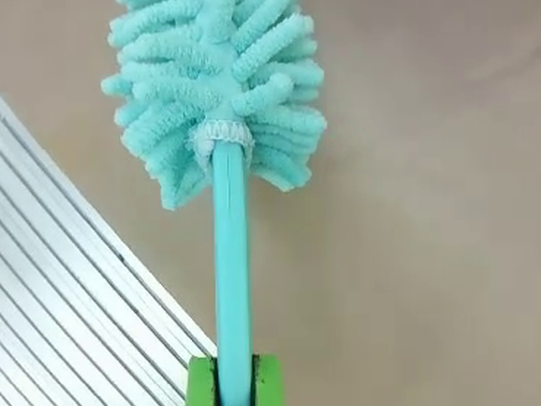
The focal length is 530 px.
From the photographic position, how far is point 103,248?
0.540 meters

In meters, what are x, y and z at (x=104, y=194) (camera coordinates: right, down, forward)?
(-0.135, -0.008, 0.424)

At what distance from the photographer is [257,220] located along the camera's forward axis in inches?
16.06

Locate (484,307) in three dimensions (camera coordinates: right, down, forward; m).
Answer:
(0.166, 0.077, 0.386)

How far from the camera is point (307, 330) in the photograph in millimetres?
414

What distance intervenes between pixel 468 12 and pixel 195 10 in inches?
10.69

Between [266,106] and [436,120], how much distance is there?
252 millimetres

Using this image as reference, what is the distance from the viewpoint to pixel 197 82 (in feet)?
0.508

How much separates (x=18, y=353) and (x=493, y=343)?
20.09 inches

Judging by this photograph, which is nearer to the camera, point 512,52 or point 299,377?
point 512,52

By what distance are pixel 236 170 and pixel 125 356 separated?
46.3 cm

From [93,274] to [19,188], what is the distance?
0.420ft

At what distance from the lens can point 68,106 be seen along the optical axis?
1.374 feet

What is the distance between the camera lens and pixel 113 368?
553mm

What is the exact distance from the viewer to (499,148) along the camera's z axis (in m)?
0.368

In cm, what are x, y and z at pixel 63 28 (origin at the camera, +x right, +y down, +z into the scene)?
(-16.9, -14.9, 41.1)

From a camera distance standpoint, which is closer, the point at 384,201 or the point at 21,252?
the point at 384,201

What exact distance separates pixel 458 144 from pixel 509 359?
17.4 centimetres

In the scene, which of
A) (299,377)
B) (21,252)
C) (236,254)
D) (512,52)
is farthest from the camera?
(21,252)

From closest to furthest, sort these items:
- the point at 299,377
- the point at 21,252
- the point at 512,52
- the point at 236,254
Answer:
the point at 236,254 < the point at 512,52 < the point at 299,377 < the point at 21,252

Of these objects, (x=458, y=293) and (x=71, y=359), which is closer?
(x=458, y=293)

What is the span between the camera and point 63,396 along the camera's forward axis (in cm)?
56.4

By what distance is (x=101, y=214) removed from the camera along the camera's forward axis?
42.6 cm
